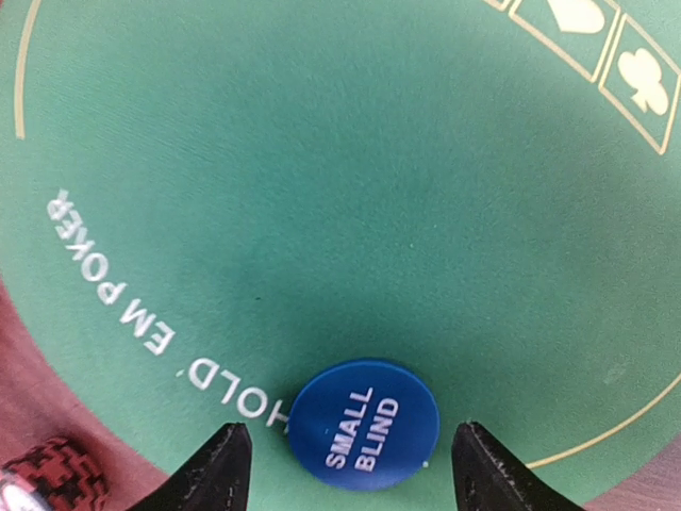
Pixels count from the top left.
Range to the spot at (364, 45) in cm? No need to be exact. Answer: 10 cm.
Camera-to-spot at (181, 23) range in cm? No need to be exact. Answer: 10 cm.
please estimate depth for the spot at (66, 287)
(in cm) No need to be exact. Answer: 10 cm.
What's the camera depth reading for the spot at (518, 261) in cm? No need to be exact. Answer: 11 cm.
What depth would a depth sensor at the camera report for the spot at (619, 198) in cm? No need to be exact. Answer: 11 cm.
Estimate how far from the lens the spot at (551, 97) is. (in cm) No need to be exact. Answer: 11 cm.
